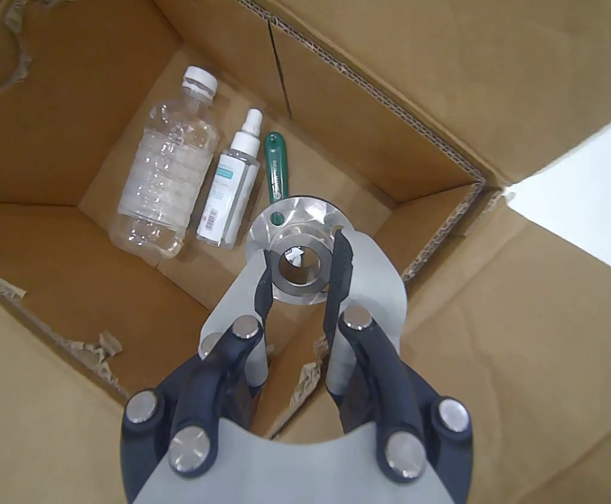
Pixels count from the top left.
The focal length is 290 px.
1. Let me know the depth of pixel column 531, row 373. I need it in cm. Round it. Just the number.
12
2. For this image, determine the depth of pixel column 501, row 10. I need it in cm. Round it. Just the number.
10
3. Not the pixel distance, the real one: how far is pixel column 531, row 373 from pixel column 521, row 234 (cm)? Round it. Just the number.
7
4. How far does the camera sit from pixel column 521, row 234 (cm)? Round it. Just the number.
14
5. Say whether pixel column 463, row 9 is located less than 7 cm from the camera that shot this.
no
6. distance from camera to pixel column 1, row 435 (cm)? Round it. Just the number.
15
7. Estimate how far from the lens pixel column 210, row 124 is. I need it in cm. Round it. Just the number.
28
